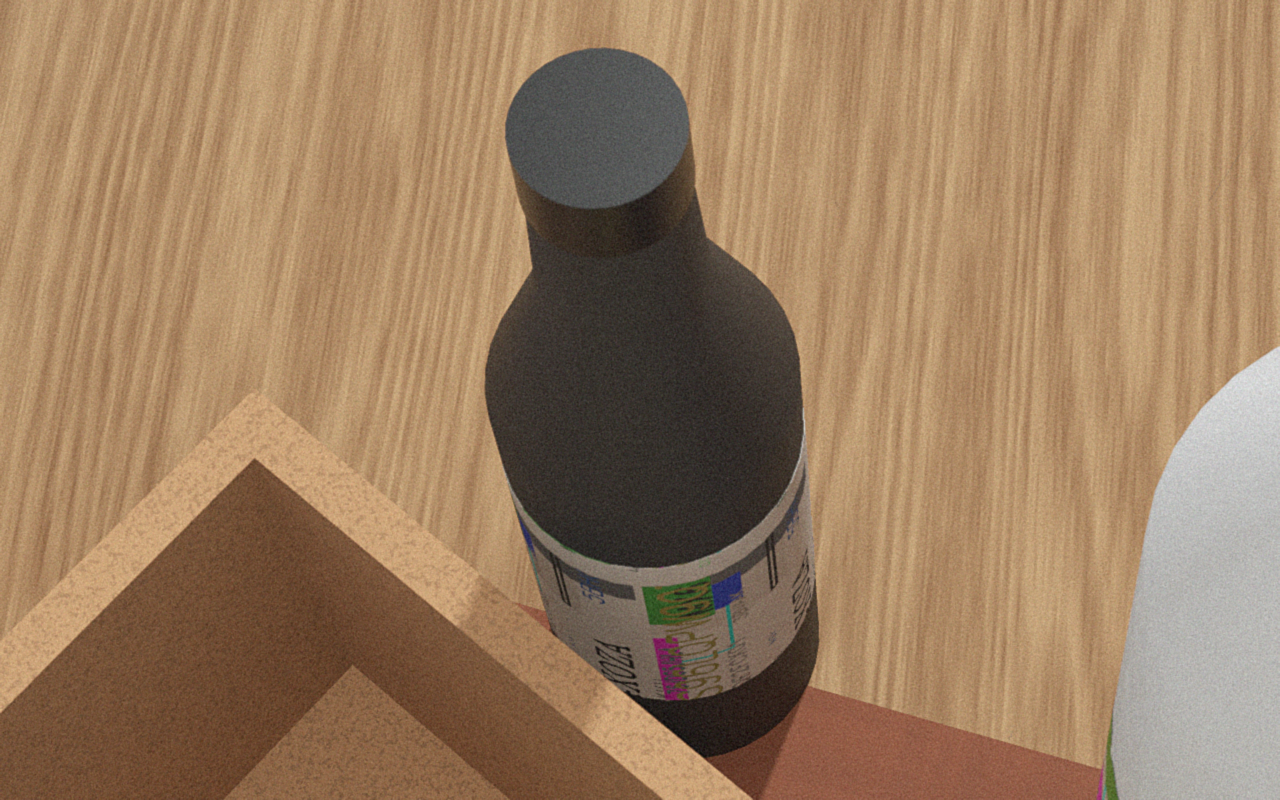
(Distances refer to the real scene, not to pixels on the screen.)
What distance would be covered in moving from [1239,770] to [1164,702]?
0.019 m

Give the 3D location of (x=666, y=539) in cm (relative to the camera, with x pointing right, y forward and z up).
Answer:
(0.5, 57.3, -2.6)

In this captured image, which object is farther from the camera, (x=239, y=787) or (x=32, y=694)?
(x=239, y=787)

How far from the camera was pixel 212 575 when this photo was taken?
2.015ft

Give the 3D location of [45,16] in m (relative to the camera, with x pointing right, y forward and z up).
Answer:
(-0.154, 0.789, 0.099)

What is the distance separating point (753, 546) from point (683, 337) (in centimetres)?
7.2

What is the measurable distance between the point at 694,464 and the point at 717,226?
199 millimetres

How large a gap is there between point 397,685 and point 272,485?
8.9 centimetres

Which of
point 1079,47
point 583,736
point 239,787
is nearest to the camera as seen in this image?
point 583,736

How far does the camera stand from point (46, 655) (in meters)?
0.582

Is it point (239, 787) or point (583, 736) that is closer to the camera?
point (583, 736)

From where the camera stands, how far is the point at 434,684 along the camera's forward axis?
2.111ft

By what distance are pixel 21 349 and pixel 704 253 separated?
27.5cm

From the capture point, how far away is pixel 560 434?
0.554 m

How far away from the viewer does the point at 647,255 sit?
0.506m

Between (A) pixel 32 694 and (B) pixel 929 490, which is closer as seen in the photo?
(A) pixel 32 694

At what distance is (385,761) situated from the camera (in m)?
0.692

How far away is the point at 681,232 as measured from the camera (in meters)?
0.510

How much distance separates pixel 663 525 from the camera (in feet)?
1.860

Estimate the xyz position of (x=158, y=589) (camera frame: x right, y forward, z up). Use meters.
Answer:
(-0.094, 0.599, -0.037)

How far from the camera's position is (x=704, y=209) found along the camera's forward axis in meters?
0.750

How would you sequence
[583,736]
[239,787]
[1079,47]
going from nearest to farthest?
[583,736] < [239,787] < [1079,47]

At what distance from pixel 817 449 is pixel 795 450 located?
135mm
